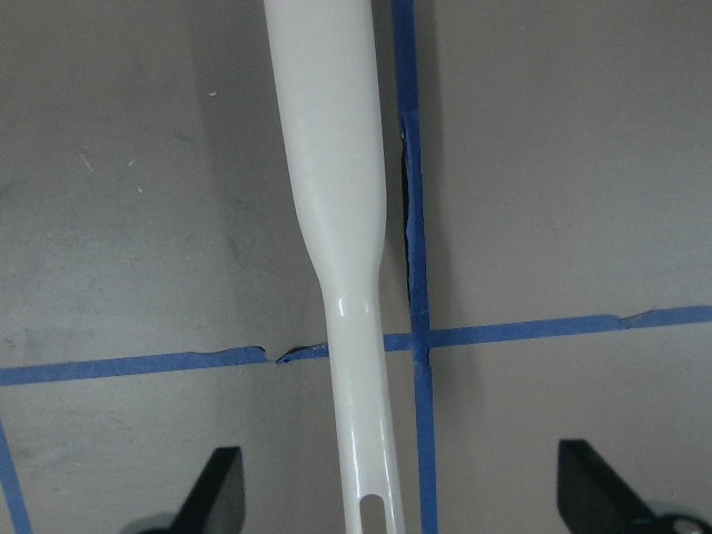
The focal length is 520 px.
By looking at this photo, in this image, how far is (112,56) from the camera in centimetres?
23.6

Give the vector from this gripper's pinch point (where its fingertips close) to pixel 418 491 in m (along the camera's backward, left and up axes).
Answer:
(-0.142, -0.024, -0.072)

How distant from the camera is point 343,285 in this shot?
0.21 m

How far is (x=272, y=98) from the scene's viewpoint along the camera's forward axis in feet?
0.80

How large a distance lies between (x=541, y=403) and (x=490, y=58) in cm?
18.5

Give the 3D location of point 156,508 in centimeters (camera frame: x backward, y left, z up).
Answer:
(-29.9, 11.7, -13.9)

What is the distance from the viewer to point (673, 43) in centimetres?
24.3

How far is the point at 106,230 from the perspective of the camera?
10.10 inches

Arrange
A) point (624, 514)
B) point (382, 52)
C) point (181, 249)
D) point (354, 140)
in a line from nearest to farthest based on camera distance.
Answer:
1. point (624, 514)
2. point (354, 140)
3. point (382, 52)
4. point (181, 249)

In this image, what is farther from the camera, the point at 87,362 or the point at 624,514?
the point at 87,362

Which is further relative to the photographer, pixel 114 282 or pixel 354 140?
pixel 114 282

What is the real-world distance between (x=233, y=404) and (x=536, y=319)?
17.1 centimetres

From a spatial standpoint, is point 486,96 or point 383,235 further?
point 486,96

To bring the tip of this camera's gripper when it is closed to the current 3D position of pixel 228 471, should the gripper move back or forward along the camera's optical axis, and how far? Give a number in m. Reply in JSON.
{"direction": "back", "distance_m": 0.029}

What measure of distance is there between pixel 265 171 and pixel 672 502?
12.11 inches

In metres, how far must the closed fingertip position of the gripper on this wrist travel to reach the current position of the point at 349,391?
0.05

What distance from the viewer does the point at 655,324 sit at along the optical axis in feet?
0.92

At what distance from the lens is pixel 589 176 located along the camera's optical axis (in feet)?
0.84

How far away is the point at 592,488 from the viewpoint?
12.4 cm

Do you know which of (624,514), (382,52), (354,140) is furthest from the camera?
(382,52)

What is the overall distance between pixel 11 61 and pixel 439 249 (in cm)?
21.9

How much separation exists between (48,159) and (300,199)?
0.13 meters

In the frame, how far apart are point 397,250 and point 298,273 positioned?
5.2 centimetres

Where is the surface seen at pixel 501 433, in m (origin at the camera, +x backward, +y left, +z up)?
(-0.294, -0.082, -0.094)

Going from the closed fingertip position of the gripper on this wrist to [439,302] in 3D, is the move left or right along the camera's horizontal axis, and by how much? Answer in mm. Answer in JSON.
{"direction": "right", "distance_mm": 31}

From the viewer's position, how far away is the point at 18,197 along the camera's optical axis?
0.822 ft

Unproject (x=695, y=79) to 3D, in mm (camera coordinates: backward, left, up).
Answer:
(-247, -163, 91)
